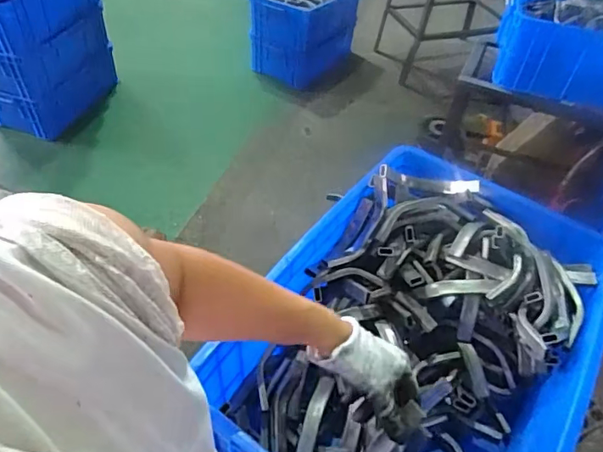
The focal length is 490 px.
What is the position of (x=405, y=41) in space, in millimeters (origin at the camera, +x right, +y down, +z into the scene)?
(542, -962, 2421)

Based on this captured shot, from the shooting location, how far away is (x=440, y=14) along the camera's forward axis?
2.589m

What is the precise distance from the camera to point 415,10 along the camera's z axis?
2.378 metres

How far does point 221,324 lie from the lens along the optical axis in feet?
1.576

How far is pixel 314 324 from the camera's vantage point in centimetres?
49.7

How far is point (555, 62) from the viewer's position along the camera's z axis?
1.218m

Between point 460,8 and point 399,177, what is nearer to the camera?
point 399,177

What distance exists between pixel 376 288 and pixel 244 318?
0.889ft

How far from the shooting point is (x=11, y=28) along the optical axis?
5.574 ft

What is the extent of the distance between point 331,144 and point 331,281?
4.618 ft

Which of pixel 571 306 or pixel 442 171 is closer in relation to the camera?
pixel 571 306

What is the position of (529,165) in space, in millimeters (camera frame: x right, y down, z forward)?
(809, -226, 1741)

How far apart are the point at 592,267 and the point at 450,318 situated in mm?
206

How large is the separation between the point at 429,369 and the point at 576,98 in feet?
3.061

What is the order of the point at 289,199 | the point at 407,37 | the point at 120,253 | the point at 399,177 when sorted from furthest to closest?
the point at 407,37, the point at 289,199, the point at 399,177, the point at 120,253

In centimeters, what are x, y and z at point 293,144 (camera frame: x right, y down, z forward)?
(-3.7, -37.1, 211.9)

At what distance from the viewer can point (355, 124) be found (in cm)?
213.0

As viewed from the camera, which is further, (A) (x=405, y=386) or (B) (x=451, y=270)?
(B) (x=451, y=270)

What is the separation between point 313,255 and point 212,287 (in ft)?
0.825

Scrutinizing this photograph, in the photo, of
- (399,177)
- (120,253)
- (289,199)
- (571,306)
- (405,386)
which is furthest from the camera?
(289,199)

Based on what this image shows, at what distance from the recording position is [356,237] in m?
0.740

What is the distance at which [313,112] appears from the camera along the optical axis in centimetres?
227.6

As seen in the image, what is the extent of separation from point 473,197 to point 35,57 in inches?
72.87
